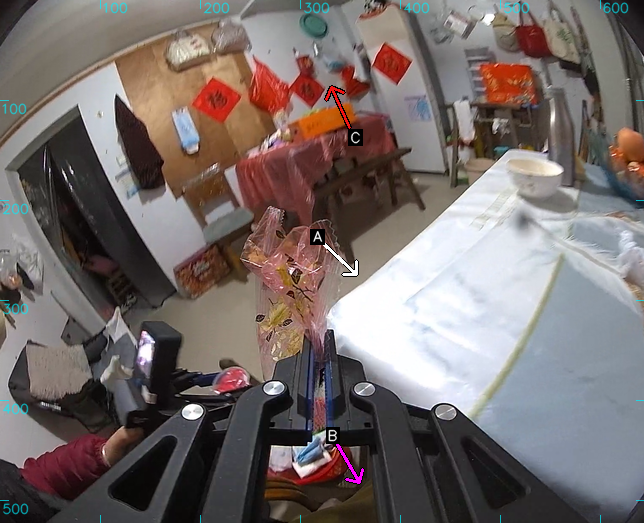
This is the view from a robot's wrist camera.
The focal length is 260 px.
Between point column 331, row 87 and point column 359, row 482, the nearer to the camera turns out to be point column 359, row 482.
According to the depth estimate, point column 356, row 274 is 1.6 metres from the camera.
